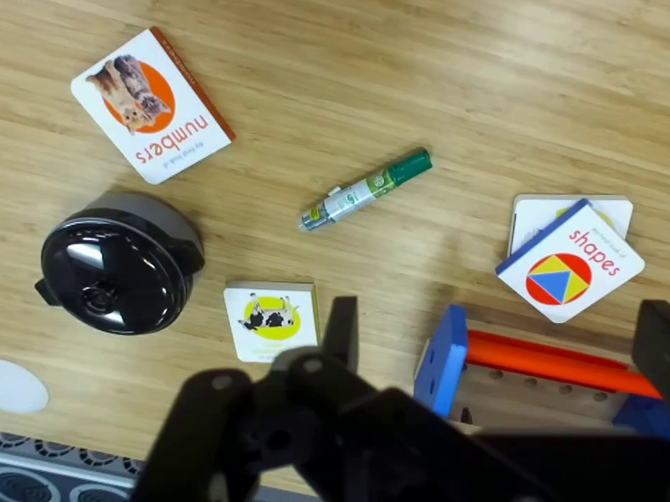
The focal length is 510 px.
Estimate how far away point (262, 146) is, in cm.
45.0
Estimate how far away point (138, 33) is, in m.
0.405
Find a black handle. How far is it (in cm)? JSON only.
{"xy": [43, 290], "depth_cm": 49.0}
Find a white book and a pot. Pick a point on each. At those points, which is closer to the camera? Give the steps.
White book: pixel (273, 309), depth ≈ 53.3 cm
Pot: pixel (123, 249), depth ≈ 42.9 cm
Depths: 42.9 < 53.3
Closer to the camera: pot
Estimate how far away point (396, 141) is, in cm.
44.3
